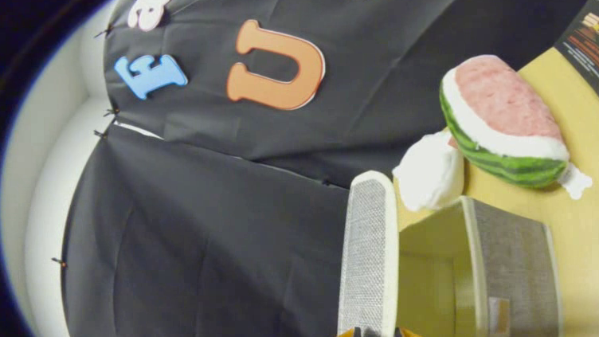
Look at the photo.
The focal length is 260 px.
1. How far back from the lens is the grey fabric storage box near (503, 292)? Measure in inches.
5.2 inches.
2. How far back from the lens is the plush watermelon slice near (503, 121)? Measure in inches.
9.5 inches.
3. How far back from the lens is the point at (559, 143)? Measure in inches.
7.0 inches.
